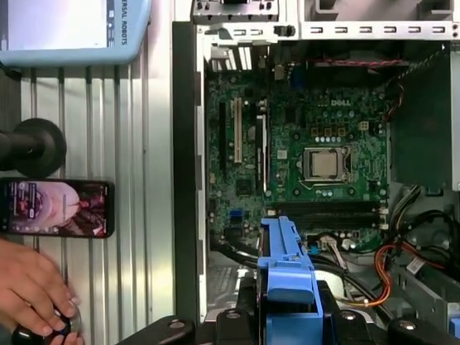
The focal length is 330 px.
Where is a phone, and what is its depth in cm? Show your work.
Location: (45, 207)
Opposite edges: (56, 236), (57, 179)
Apparent span = √((57 - 56)² + (236 - 179)²) = 57 px
Physical span ≈ 7.8 cm
Distance = focal length × physical span / apparent span = 330 × 7.8 / 57 = 45.2 cm
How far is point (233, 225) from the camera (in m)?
0.441
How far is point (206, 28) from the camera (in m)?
0.295
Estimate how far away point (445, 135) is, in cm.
31.7
